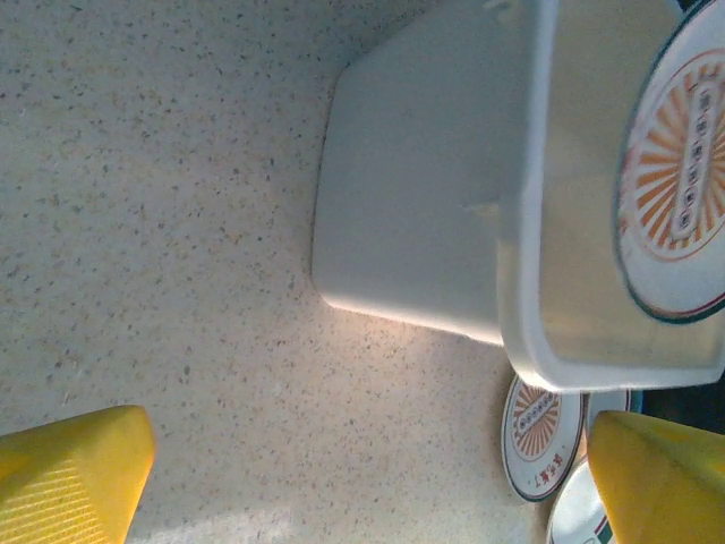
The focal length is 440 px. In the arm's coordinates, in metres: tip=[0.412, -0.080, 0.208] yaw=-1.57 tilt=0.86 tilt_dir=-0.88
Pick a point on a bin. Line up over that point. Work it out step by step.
Bin: at (407, 204)
Spot straight below the gripper: (135, 341)
Offset right in the image ≈ 0.110 m
Offset up in the image ≈ 0.075 m
Image right, in the arm's axes = (cos(yaw), sin(yaw)) = (cos(-1.57), sin(-1.57)) = (0.001, -1.000)
Image up, in the arm's axes = (-sin(yaw), cos(yaw)) = (1.000, 0.001)
Move = offset right × image right + offset up × image up = 0.110 × (0.001, -1.000) + 0.075 × (1.000, 0.001) = (0.075, -0.110) m
Target = tip + move = (0.412, -0.080) + (0.075, -0.110) = (0.487, -0.190) m
Length of the move = √(0.075² + (-0.110)²) = 0.133 m
Lined up before the move (within 0.02 m)? 0.133 ≥ 0.02, so no
